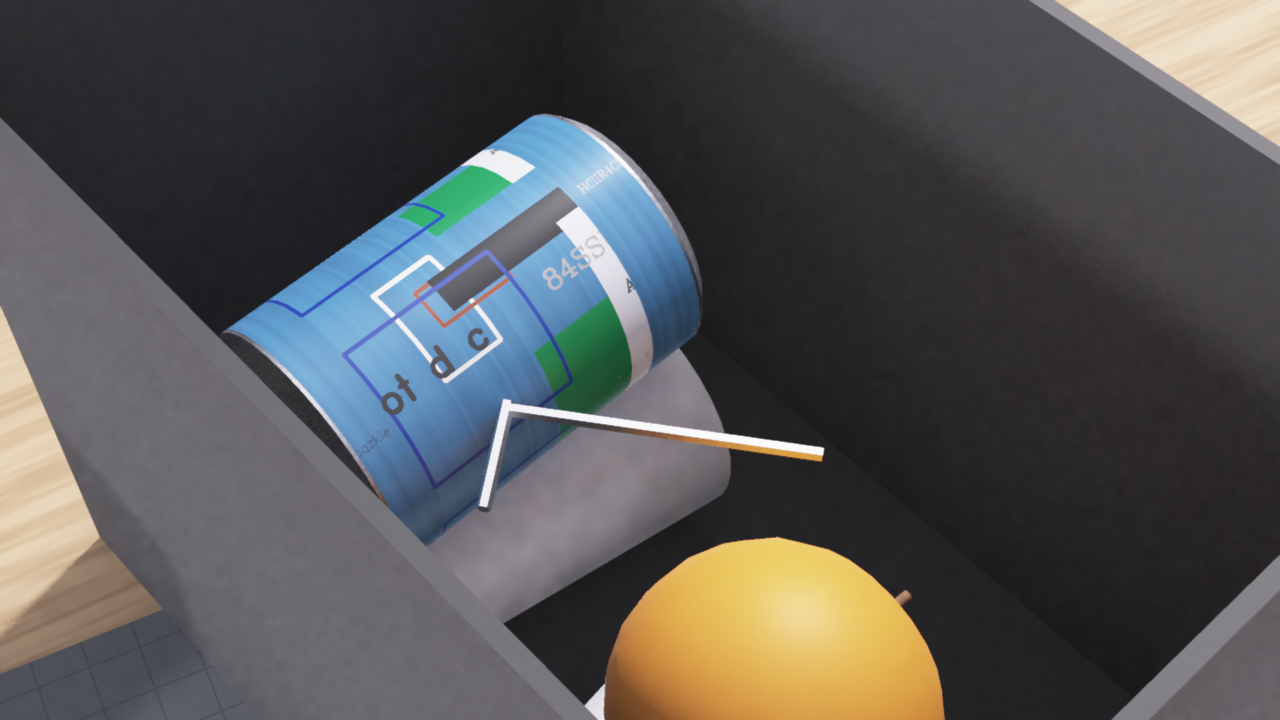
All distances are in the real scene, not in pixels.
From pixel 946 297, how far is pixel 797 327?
0.080 metres

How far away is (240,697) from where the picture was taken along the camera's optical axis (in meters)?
0.562

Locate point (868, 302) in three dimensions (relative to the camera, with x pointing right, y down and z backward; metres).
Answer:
(0.067, -0.017, -0.549)

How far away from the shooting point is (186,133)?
50.6 cm

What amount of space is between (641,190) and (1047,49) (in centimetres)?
10.7

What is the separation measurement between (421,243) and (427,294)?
1.6 centimetres

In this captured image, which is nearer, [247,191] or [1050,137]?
[1050,137]

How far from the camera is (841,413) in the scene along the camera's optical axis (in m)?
0.599

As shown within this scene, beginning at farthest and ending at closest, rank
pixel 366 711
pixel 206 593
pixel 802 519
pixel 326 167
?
1. pixel 802 519
2. pixel 326 167
3. pixel 206 593
4. pixel 366 711

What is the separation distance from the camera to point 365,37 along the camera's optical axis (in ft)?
1.748

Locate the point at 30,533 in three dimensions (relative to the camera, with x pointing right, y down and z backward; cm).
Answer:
(-19.4, 5.5, -59.7)

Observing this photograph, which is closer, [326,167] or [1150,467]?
[1150,467]

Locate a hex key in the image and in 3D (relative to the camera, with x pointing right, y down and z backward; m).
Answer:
[622,426], at (-0.004, 0.016, -0.451)

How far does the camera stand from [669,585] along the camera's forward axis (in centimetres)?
42.5

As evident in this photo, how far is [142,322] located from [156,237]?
0.458ft

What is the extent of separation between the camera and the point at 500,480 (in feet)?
1.551

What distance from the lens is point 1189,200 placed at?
1.386ft

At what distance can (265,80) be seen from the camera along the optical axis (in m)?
0.515
